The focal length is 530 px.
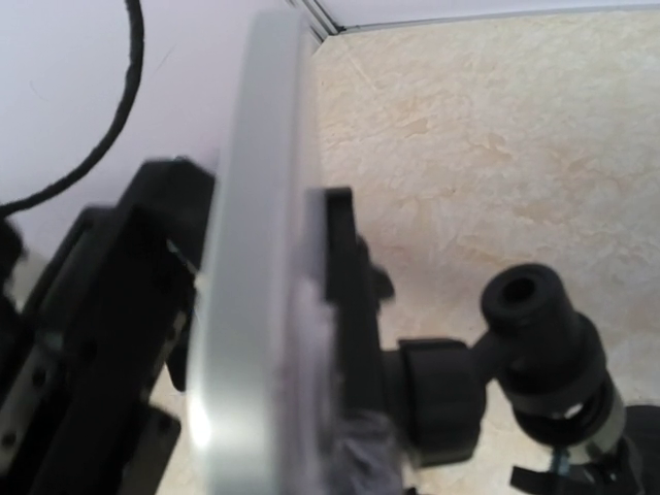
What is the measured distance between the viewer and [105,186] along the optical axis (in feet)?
2.46

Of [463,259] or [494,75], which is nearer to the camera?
[463,259]

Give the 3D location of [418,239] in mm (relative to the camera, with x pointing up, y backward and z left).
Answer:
(8, -496, -88)

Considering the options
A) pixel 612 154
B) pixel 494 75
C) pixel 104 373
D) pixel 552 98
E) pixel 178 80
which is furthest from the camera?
pixel 178 80

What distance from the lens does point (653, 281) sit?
13.24 inches

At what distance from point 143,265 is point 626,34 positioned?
0.53 meters

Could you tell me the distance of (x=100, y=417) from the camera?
0.15m

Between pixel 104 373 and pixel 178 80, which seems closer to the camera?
pixel 104 373

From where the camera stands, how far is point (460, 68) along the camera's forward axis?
1.985 ft

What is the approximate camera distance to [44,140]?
0.68m

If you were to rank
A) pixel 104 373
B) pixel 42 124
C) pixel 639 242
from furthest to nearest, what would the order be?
pixel 42 124 > pixel 639 242 > pixel 104 373

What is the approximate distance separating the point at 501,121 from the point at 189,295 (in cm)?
42.5

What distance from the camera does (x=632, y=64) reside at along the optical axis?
1.471ft

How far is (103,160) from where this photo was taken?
2.424 ft

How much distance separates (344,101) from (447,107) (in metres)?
0.18

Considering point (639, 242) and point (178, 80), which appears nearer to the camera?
point (639, 242)

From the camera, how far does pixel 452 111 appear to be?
0.57m

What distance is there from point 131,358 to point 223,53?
0.76 meters

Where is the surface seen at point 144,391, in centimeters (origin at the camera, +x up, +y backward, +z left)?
(-4.9, -17.1, 6.2)

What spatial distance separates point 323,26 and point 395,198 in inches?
19.86

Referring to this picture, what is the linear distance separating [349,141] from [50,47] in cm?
43.6

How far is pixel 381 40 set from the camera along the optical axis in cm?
76.1

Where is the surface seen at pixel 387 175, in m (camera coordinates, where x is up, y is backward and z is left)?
(0.080, -0.574, -0.068)
